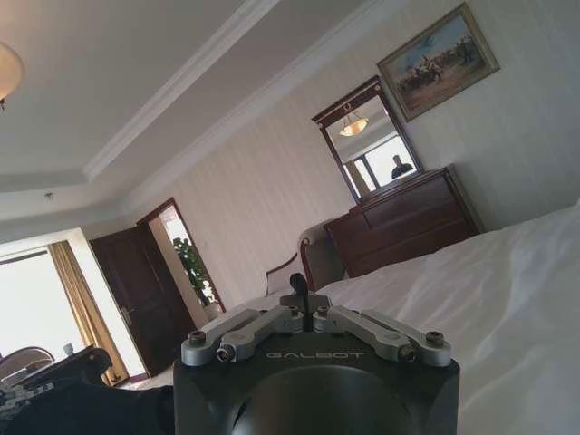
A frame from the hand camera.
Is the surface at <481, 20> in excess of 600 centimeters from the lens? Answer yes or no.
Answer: no
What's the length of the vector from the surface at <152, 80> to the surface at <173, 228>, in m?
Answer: 2.521 meters or so.
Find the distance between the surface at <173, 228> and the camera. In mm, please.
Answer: Approximately 5035 millimeters.
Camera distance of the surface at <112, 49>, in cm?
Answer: I'd say 237.5 centimeters.
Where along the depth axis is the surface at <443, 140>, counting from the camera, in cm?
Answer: Around 304.1 centimeters.
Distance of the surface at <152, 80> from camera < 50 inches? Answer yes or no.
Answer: no
